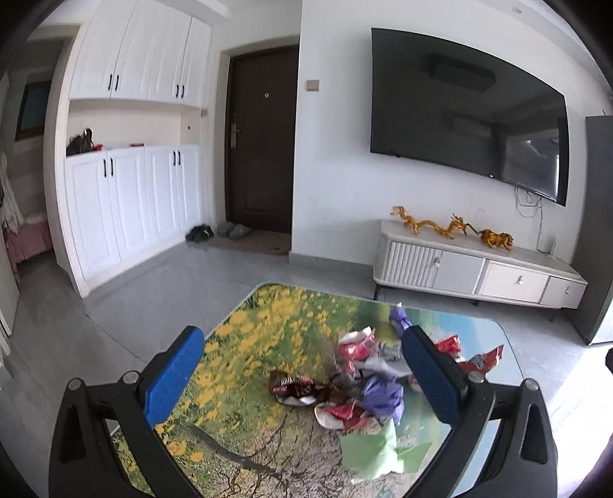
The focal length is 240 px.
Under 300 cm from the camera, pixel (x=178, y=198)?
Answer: Yes.
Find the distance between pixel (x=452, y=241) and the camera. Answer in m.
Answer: 1.106
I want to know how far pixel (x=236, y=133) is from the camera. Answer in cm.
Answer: 210.4
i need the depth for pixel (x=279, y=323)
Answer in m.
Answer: 0.418
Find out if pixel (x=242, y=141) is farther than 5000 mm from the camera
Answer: No.
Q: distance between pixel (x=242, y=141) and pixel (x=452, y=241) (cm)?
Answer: 206.5
